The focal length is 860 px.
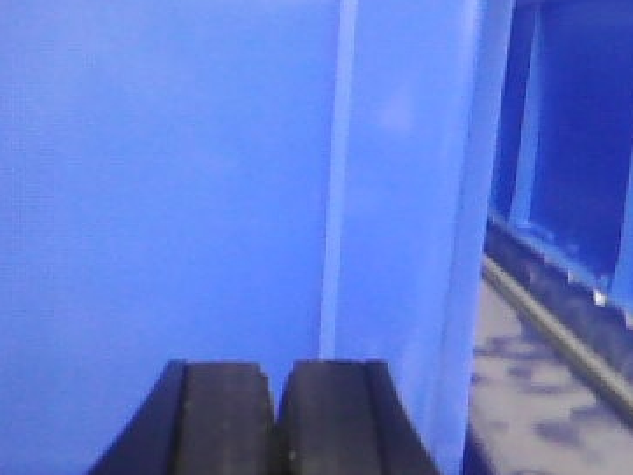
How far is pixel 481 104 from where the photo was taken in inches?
7.63

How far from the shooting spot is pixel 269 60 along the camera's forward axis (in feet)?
0.586

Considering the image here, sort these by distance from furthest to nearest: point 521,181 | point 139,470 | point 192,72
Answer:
point 521,181
point 192,72
point 139,470

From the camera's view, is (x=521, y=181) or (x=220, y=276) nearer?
(x=220, y=276)

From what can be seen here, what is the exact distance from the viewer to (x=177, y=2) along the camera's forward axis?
17.1 centimetres

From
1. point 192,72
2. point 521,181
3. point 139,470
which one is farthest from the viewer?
point 521,181

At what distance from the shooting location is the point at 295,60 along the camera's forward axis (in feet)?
0.590

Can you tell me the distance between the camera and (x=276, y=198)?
18.9 centimetres

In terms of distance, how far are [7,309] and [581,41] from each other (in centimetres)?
29.0

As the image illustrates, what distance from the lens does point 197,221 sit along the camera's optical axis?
187 mm

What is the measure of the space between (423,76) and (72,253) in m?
0.084

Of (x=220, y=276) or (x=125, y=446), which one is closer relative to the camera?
(x=125, y=446)

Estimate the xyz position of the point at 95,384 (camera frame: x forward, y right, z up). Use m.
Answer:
(0.197, -0.050, -0.033)

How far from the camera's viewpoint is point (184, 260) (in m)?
0.190

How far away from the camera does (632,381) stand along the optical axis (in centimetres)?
31.1

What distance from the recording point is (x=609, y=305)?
36.2cm

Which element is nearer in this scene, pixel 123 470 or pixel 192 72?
pixel 123 470

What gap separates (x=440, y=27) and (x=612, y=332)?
198 mm

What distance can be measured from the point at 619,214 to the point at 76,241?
25.4 centimetres

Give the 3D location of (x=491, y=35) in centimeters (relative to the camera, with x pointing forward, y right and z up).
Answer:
(19.1, 3.8, 4.4)

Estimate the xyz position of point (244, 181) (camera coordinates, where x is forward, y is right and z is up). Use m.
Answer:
(0.186, -0.016, 0.012)

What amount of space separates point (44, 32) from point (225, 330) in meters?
0.075
